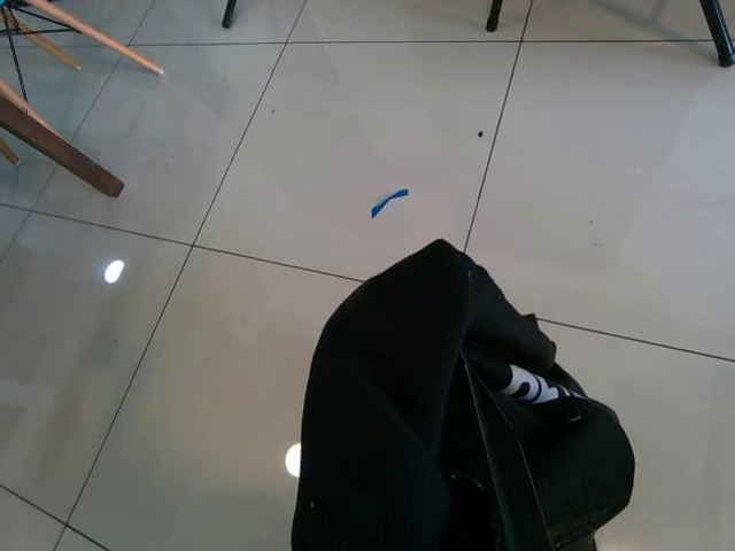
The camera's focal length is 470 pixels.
[request] For the garment seen at 395,402 and pixel 497,31, whose distance to the camera is larger? Reply in plain English.
[reply] Looks like pixel 497,31.
[request] What is the depth value of pixel 510,57? Reply in plain English.
[reply] It's 973mm away.
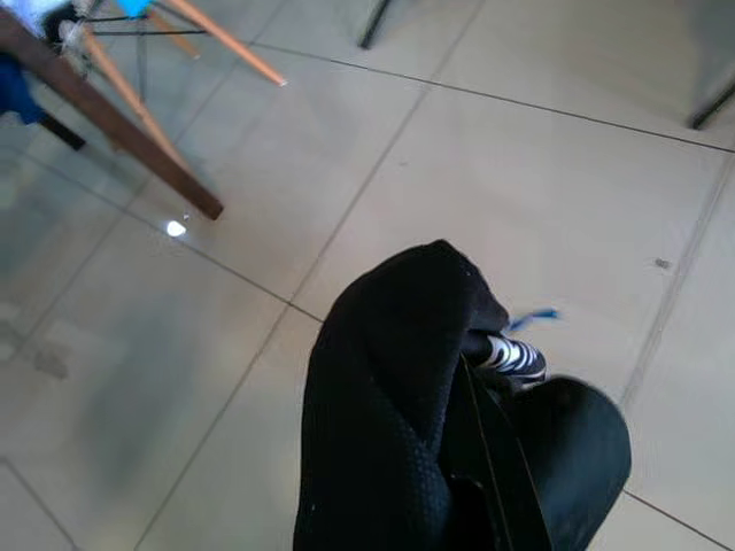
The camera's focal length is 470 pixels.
[request] For the dark cloth seen at 391,402 and pixel 358,79, whose distance to the camera is larger? Reply in plain English.
[reply] Looks like pixel 358,79.
[request] What is the depth value of pixel 140,364? Reply in plain English.
[reply] It's 975mm away.
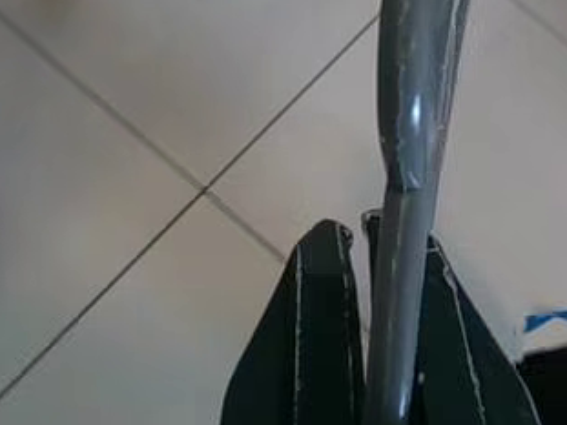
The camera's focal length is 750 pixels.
[request] For pixel 55,239 and pixel 407,267, whose distance to the camera is larger? Reply in plain English.
[reply] Looks like pixel 55,239.
[request] What is the depth value of the pale floor tiles seen at 2,177? Reply in plain English.
[reply] It's 830mm away.
